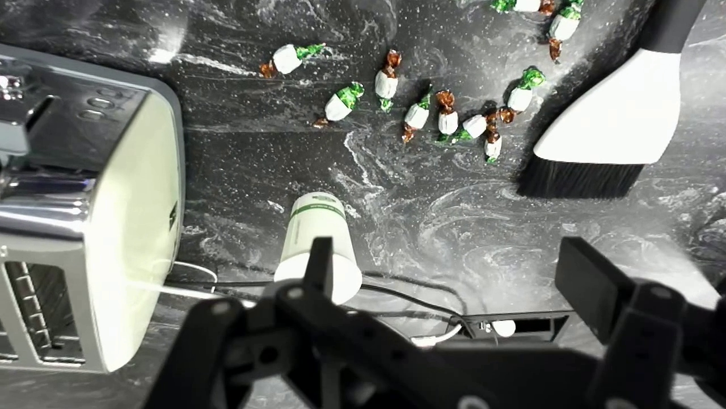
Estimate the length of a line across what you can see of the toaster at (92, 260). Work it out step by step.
Actual span ~ 26.4 cm
Edges: (92, 65), (92, 371)
Apparent span = 371 - 65 = 306 px
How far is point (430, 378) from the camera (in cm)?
7.6
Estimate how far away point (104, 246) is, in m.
0.290
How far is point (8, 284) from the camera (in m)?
0.289
